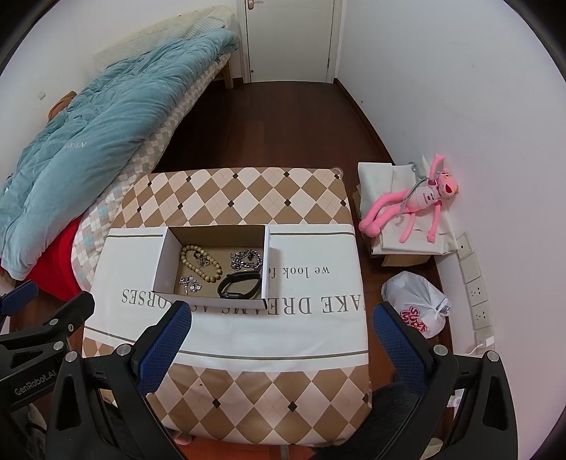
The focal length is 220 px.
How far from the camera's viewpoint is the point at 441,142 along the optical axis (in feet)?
2.085

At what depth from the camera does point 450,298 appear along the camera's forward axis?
25.70 inches

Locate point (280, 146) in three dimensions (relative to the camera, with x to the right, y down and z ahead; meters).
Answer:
(-0.003, -0.573, 1.247)

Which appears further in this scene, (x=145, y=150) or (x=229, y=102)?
(x=229, y=102)

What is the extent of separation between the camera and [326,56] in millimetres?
1540

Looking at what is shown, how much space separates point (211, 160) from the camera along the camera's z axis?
1187 millimetres

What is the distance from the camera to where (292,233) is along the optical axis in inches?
16.55

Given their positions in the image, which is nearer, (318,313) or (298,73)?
(318,313)

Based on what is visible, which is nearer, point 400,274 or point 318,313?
point 318,313

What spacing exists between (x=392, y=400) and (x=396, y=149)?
117.8 cm

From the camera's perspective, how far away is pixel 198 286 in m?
0.363

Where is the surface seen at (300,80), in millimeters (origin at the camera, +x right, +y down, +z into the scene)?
(196, -1666, 1814)

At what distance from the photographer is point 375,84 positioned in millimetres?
1066

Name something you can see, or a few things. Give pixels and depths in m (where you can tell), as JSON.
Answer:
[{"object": "pink plush toy", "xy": [410, 209], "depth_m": 0.741}, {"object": "white panelled door", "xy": [290, 38]}, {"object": "wall sockets", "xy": [474, 283]}]

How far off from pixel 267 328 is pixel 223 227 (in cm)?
17.9

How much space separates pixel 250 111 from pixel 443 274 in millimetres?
1642

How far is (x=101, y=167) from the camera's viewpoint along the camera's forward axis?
1.329 feet

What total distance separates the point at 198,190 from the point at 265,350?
371mm
